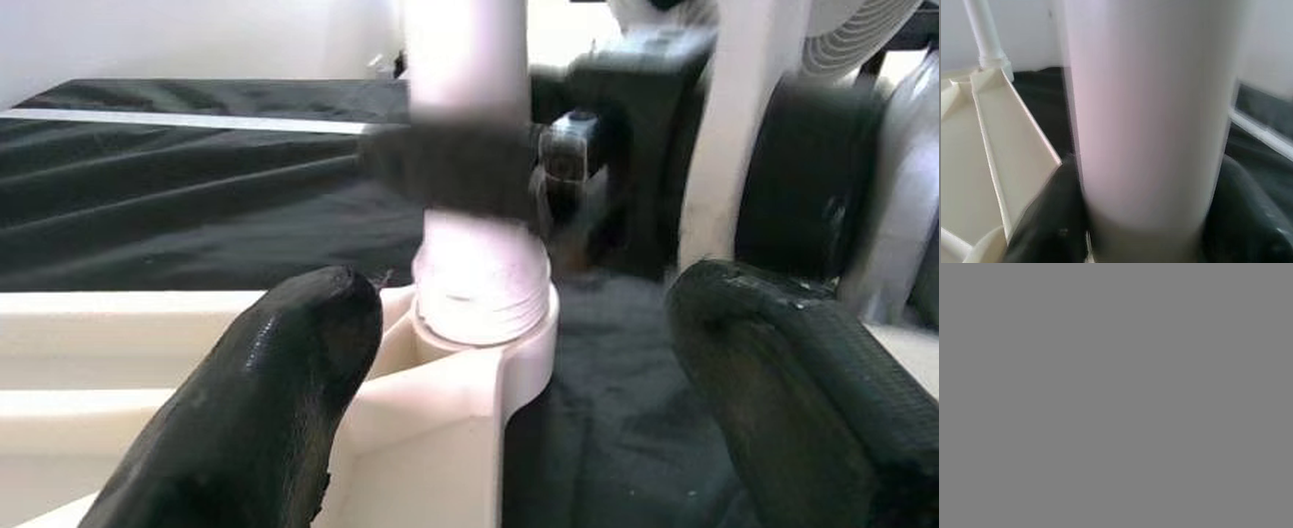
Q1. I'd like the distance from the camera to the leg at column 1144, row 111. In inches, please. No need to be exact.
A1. 2 inches

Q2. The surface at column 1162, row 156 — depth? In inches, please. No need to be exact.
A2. 2 inches

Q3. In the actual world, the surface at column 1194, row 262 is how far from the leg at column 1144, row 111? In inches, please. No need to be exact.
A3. 2 inches

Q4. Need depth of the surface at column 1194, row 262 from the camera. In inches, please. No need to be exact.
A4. 3 inches

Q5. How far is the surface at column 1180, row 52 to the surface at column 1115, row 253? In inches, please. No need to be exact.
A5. 2 inches

